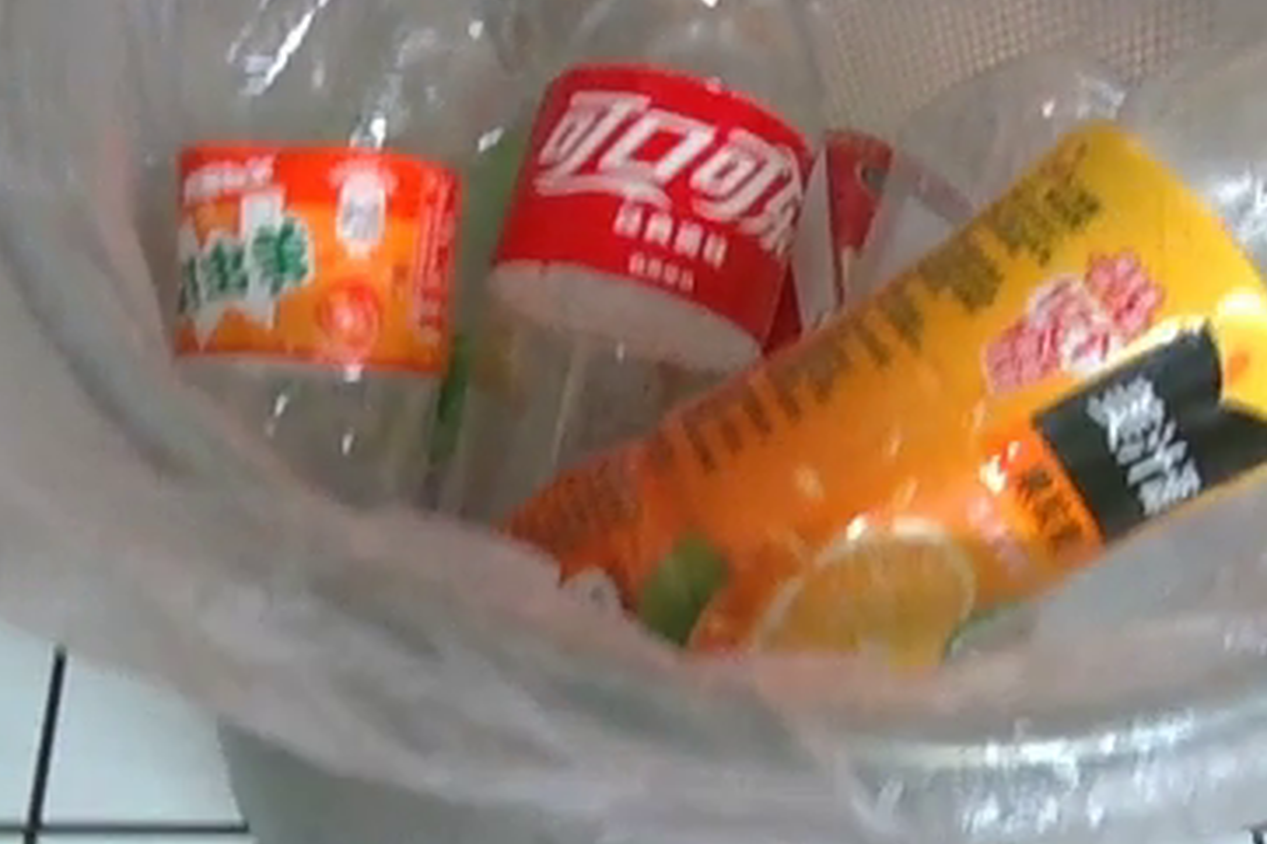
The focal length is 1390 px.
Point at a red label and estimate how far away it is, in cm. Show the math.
Pixel: (659, 180)
Edge pixels: (531, 148), (792, 228)
Apparent size = √((792 - 531)² + (228 - 148)²) = 273 px
Physical size ≈ 5.7 cm
Depth = focal length × physical size / apparent size = 1390 × 5.7 / 273 = 29.0 cm
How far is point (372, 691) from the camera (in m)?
0.156
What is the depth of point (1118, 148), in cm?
20.0
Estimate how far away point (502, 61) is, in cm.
32.0
